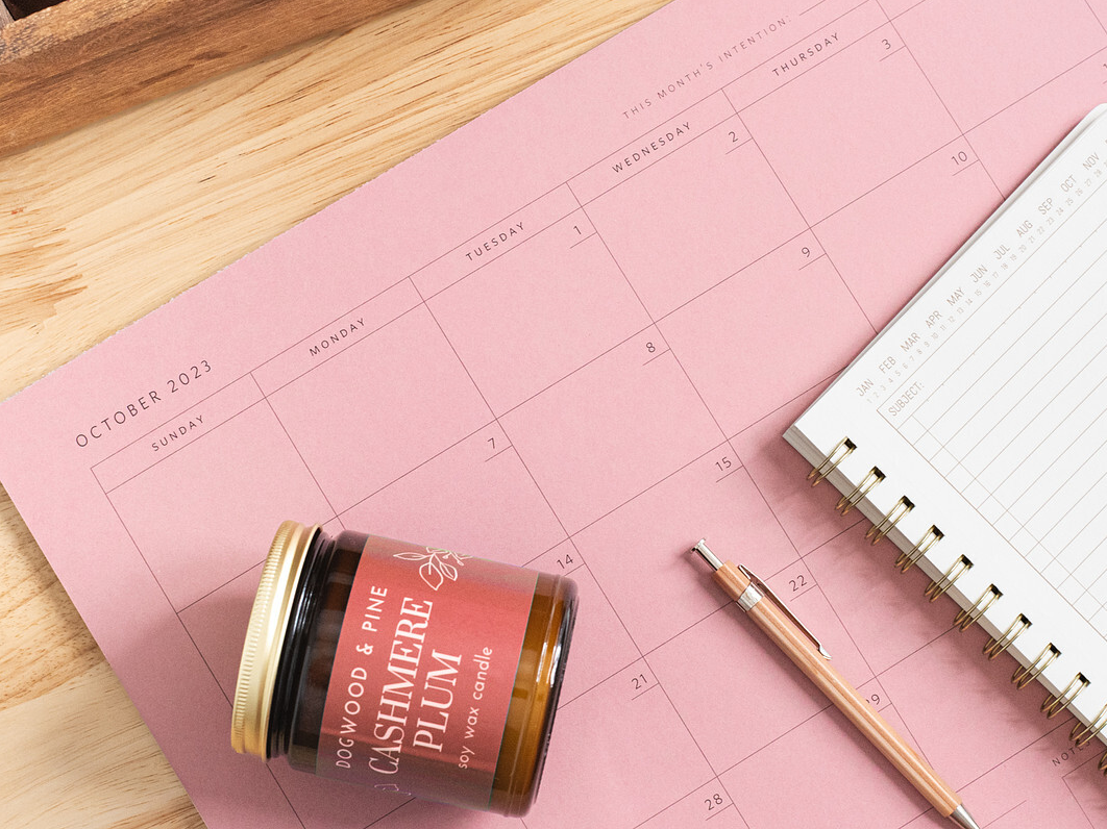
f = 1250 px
Grasp planning: width of the red candle label near (425, 671)? 7.3 centimetres
In this image, is the amber glass candle jar near (404, 667) narrower than 4.9 centimetres? (yes/no) no
I'd like the distance from the camera to the amber glass candle jar near (404, 667). 37.0 centimetres
Measure longest side of the gold candle lid near (267, 635). 6.8 centimetres
Which object lies further away from the lens, the pen barrel near (856, 707) or the gold candle lid near (267, 635)? the pen barrel
Please tell me how long the pen clip near (784, 608) is. 4.5 centimetres
I'd like the real length of the pen barrel near (856, 707), please. 9.7 centimetres
